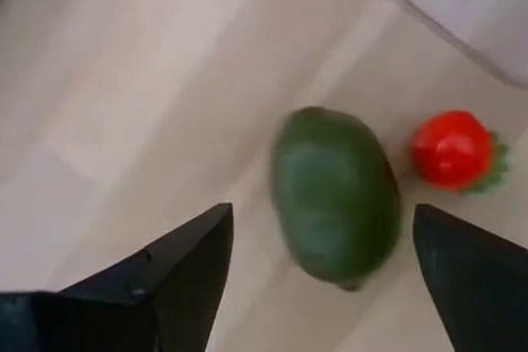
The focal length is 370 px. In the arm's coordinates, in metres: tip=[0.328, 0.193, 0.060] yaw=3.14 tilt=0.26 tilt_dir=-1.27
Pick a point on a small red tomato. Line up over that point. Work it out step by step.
Small red tomato: pixel (450, 148)
Spot straight below the gripper: (325, 198)
Error right in the picture ≈ 0.051 m
Error up in the picture ≈ 0.016 m
Picture right, in the arm's axes = (cos(yaw), sin(yaw)) = (cos(3.14), sin(3.14)) = (-1.000, 0.002)
Picture up, in the arm's axes = (-sin(yaw), cos(yaw)) = (-0.002, -1.000)
Move = error right × picture right + error up × picture up = 0.051 × (-1.000, 0.002) + 0.016 × (-0.002, -1.000) = (-0.051, -0.016) m
Goal = tip + move = (0.328, 0.193) + (-0.051, -0.016) = (0.277, 0.177) m
Distance to move = √((-0.051)² + (-0.016)²) = 0.053 m
Lined up before the move (within 0.02 m)? 0.053 ≥ 0.02, so no
